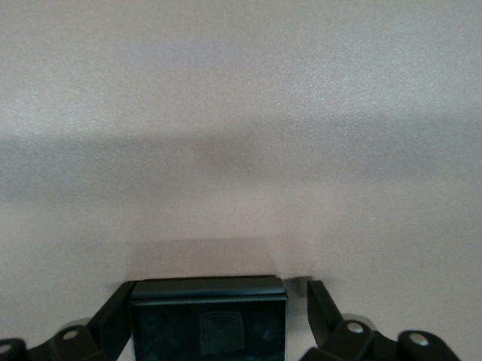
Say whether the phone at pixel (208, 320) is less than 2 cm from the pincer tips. Nope.
